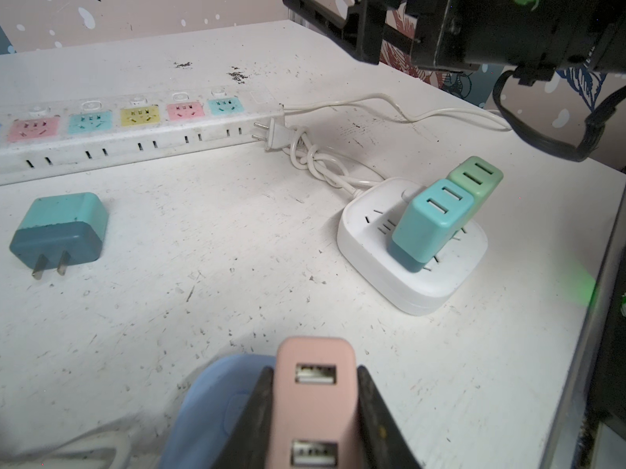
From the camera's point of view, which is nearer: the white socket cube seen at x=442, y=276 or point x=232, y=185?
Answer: Comparing the white socket cube seen at x=442, y=276 and point x=232, y=185, the smaller distance from the camera belongs to the white socket cube seen at x=442, y=276.
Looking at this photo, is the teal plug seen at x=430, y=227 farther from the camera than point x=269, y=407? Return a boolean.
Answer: true
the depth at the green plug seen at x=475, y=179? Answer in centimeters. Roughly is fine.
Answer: The distance from the camera to the green plug seen at x=475, y=179 is 17 centimeters.
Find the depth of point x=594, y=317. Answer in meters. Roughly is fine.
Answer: In this image, the depth of point x=594, y=317 is roughly 0.21 meters.
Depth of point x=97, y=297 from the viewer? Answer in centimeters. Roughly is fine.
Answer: The z-distance from the camera to point x=97, y=297 is 18 centimeters.
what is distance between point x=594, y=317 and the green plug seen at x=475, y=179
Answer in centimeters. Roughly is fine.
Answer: The Euclidean distance from point x=594, y=317 to the green plug seen at x=475, y=179 measures 15 centimeters.
